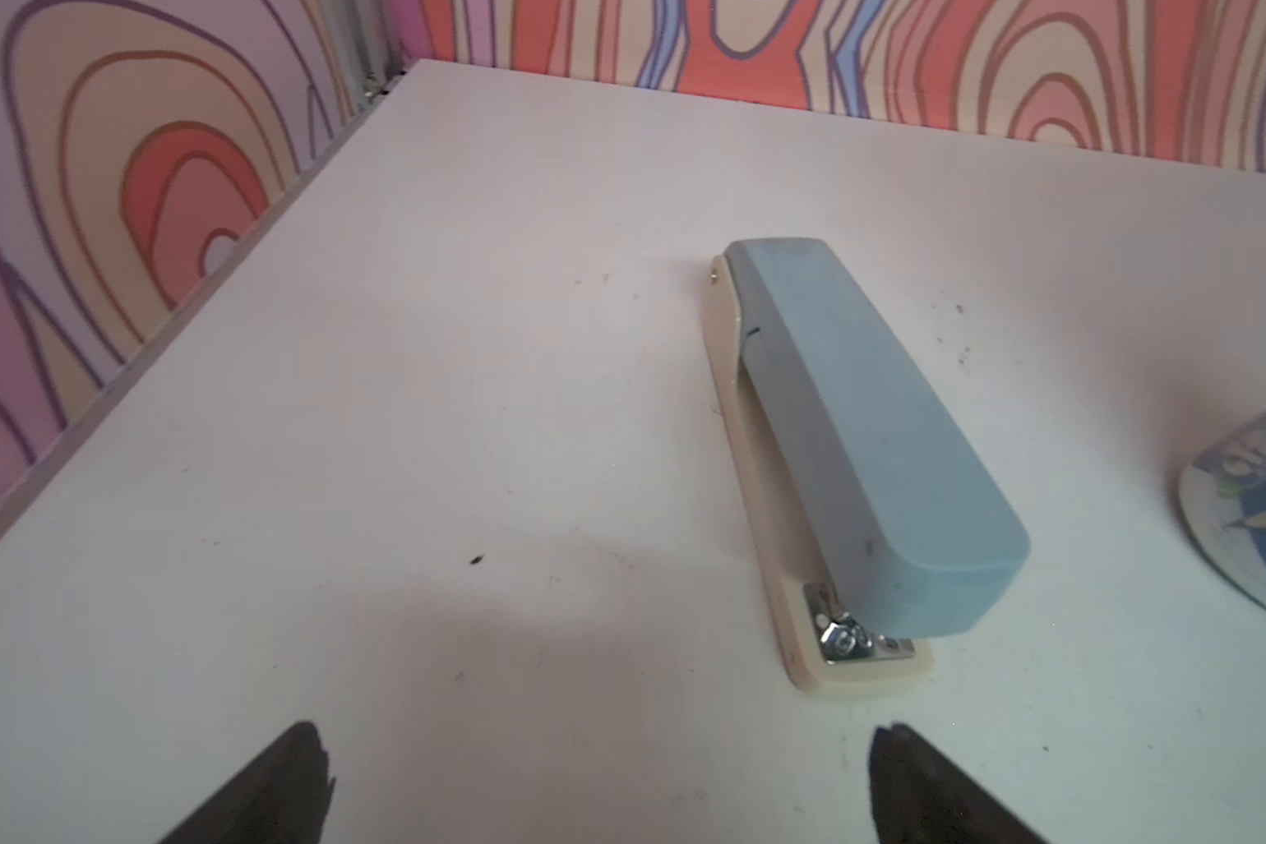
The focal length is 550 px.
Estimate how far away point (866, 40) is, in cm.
36.0
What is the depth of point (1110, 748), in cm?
15.6
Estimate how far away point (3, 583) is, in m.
0.176
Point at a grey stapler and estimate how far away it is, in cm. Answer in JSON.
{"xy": [881, 518], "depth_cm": 12.5}
